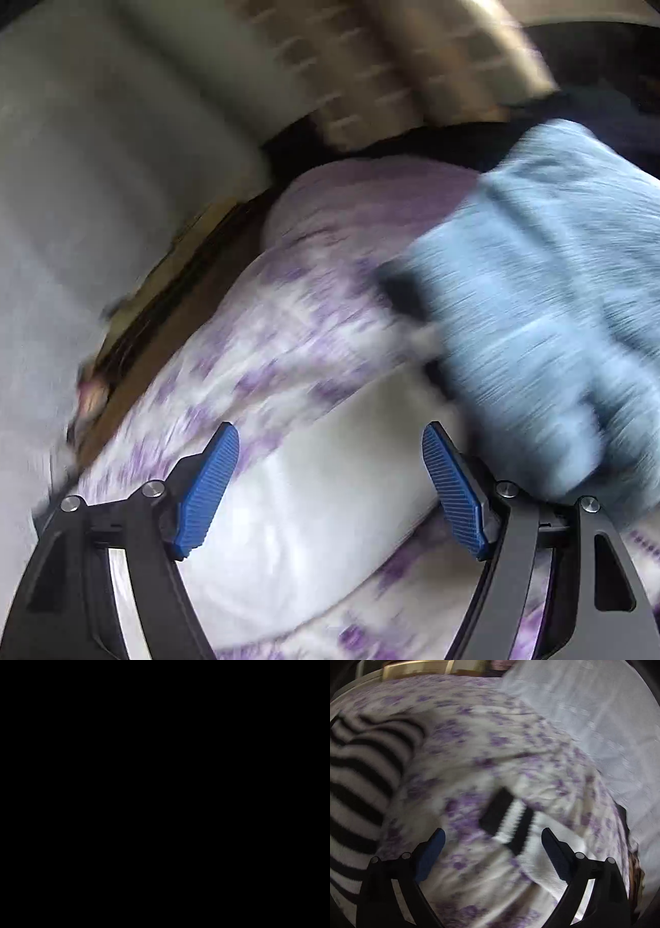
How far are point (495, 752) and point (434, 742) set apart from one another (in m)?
0.10

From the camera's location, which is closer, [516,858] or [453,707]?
[516,858]

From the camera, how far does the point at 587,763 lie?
0.35m

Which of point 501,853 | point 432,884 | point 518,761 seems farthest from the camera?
point 518,761

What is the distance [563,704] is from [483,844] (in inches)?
24.96

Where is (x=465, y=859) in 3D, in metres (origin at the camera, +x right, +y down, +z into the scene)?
(-0.026, 0.059, 0.103)

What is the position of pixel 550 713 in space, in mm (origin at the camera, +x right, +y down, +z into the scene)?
(262, -374, 446)

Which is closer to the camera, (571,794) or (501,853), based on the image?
(501,853)

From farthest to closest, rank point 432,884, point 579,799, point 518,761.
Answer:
1. point 579,799
2. point 518,761
3. point 432,884

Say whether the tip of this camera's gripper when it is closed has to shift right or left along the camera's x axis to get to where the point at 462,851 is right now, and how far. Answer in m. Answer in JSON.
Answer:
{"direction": "left", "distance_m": 0.028}

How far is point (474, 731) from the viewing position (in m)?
0.20

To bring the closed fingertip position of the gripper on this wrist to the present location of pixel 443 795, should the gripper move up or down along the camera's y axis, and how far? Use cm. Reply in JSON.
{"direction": "up", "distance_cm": 3.4}

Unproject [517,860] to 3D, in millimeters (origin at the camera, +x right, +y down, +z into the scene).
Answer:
(26, 72, 122)

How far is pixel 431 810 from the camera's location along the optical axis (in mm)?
113

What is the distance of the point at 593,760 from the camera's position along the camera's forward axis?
0.43m

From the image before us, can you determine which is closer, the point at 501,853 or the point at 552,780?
the point at 501,853

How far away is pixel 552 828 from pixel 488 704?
0.33 m

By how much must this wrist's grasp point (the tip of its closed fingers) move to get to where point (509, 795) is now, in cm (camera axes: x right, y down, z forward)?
(2.2, -3.4, 2.8)

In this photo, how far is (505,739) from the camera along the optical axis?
219mm

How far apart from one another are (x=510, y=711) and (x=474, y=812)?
1.081 ft

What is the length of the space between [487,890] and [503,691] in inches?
24.30

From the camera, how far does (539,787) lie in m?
0.19

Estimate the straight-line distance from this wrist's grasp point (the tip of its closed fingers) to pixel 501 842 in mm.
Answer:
18

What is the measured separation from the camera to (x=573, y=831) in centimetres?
17.6

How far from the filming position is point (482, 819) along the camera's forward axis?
5.10 inches

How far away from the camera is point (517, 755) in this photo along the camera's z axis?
8.18 inches

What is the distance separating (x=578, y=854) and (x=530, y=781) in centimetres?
14.2
